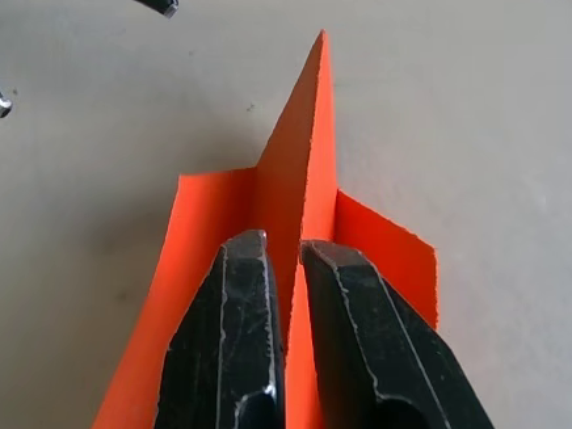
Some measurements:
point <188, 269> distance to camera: 15 cm.
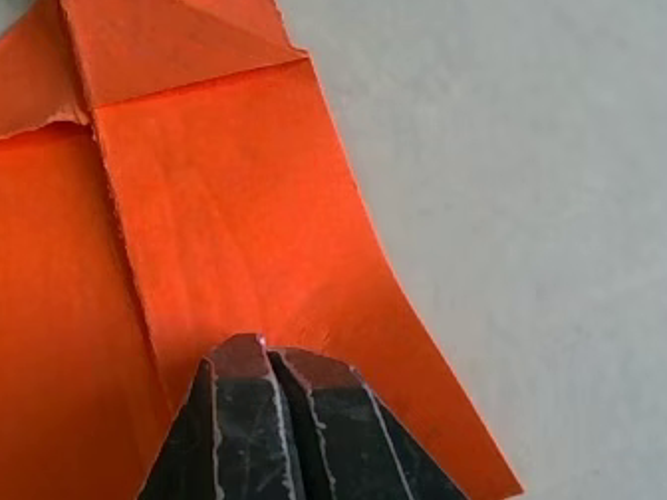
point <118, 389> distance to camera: 10 cm.
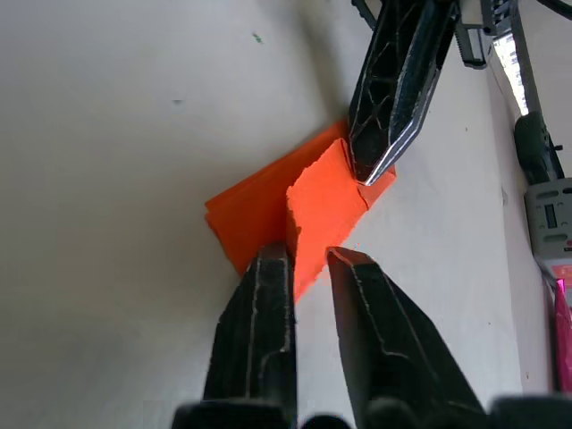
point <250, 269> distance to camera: 8 cm.
